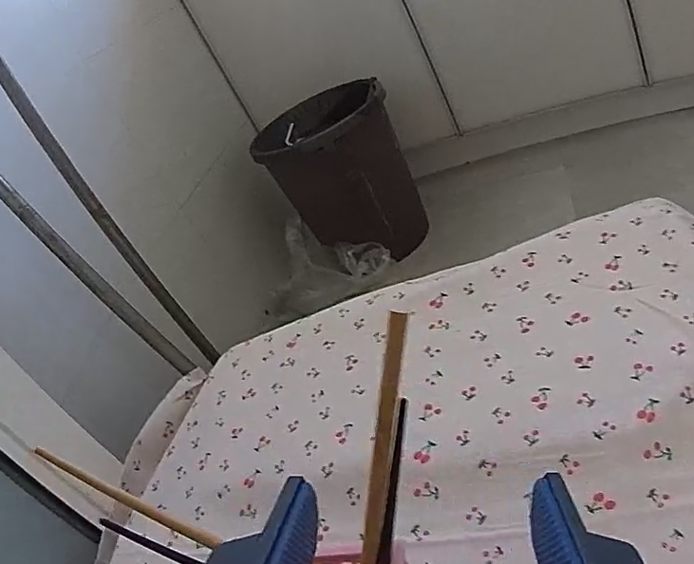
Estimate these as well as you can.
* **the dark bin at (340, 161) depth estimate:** 94.5 cm.
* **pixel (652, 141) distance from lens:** 102.3 cm.
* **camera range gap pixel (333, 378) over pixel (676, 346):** 14.7 cm.
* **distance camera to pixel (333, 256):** 103.7 cm.
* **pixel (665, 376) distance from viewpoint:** 33.3 cm.
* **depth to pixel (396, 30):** 104.9 cm.
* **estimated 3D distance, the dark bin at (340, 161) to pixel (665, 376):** 69.7 cm.
